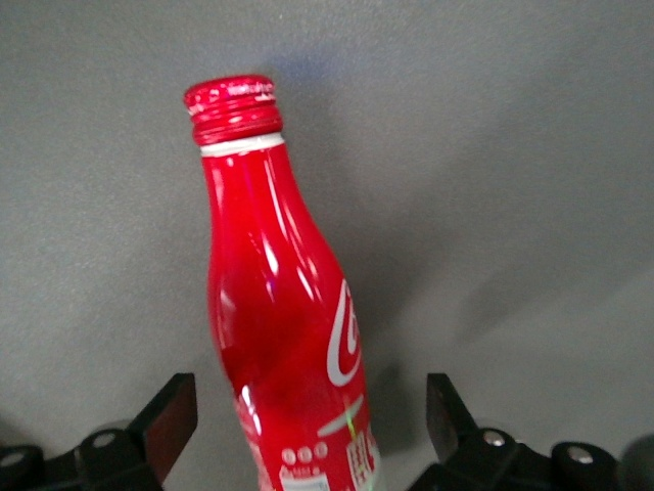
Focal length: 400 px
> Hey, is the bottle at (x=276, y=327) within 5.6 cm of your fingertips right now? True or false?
True.
